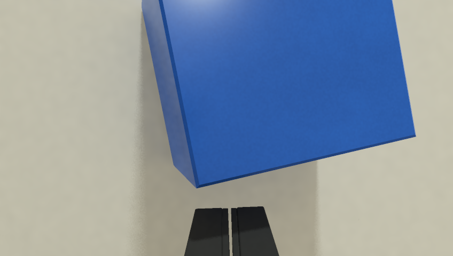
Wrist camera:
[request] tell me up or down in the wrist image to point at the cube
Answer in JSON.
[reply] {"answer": "up"}
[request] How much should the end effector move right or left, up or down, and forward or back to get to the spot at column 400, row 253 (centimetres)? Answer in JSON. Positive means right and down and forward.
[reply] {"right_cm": 7.4, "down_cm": 3.6, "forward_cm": 4.5}
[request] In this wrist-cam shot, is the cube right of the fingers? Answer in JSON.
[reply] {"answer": true}
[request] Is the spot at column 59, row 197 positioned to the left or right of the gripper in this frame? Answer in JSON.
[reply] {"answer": "left"}
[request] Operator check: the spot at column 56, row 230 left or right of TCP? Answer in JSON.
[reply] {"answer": "left"}
